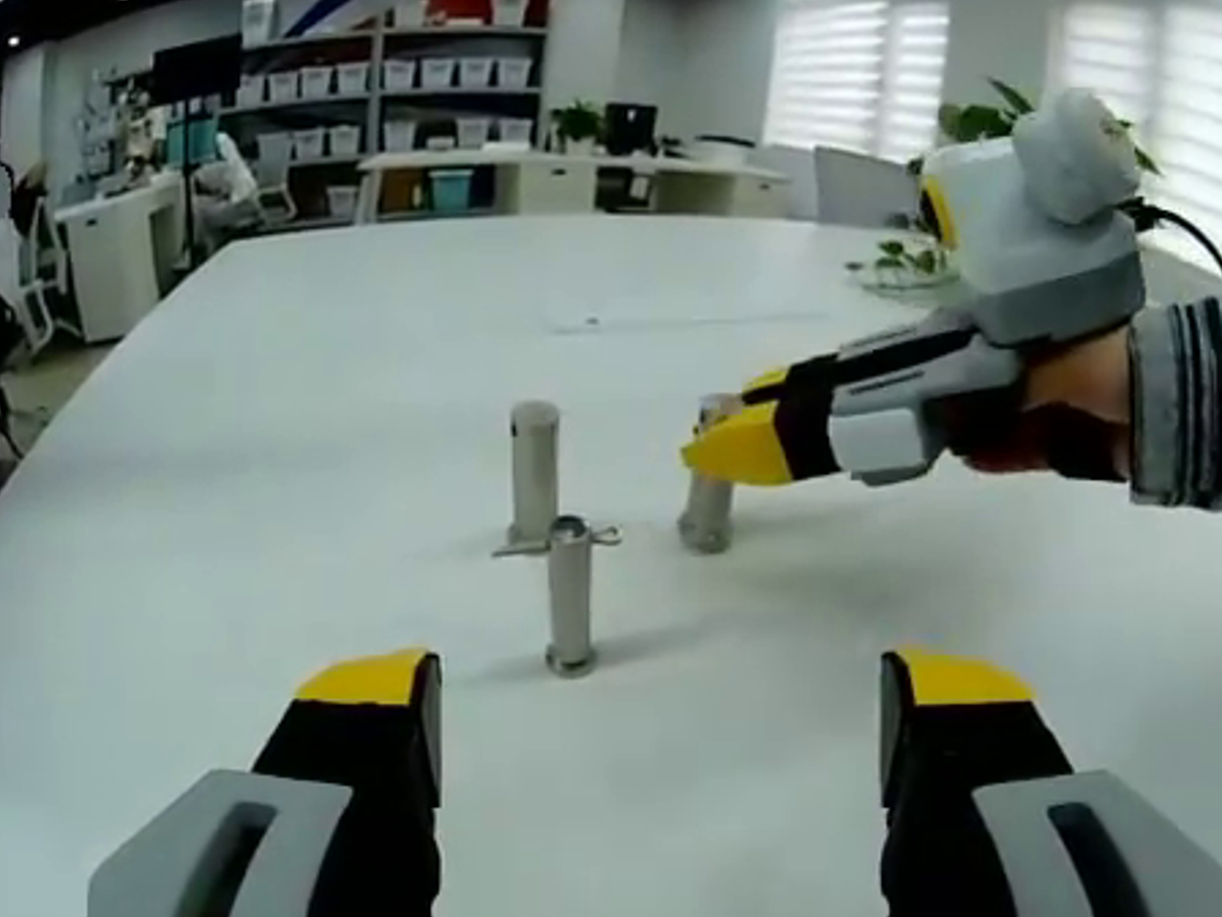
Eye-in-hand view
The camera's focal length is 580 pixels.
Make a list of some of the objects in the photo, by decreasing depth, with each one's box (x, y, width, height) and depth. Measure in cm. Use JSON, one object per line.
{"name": "white storage bin", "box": [496, 57, 36, 33], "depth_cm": 446.4}
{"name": "white storage bin", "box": [420, 57, 36, 33], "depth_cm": 422.8}
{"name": "white storage bin", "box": [382, 60, 35, 33], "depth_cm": 411.5}
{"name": "white storage bin", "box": [300, 66, 33, 32], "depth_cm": 385.0}
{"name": "white office desk", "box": [357, 150, 431, 74], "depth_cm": 274.4}

